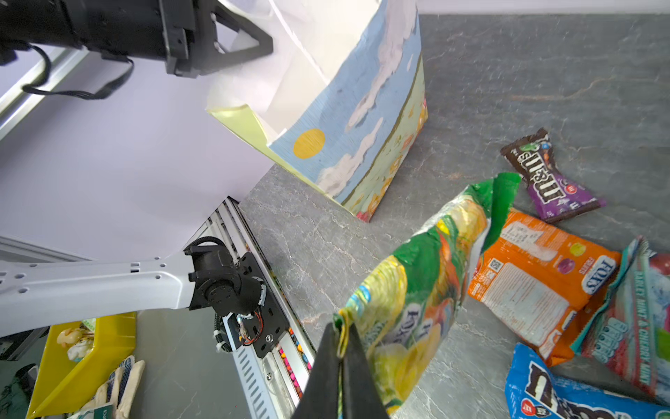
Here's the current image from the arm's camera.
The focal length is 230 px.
**Question:** How much farther from the viewer is the surface at [230, 358] than the green pouch at [416, 289]?
**Answer:** 32.4 centimeters

**Question:** What's the distance to the surface at [172, 29] from the camera position?
**Answer:** 17.4 centimeters

**Question:** Give the depth of the surface at [571, 97] relative to the camera.
**Answer:** 35.7 centimeters

**Question:** what depth is the surface at [428, 165] at
**Answer:** 41.8 centimeters

**Question:** What's the depth to the surface at [482, 39]?
**Answer:** 49.8 centimeters

**Question:** Give me the range from the camera to the surface at [68, 219].
**Answer:** 48.7 centimeters

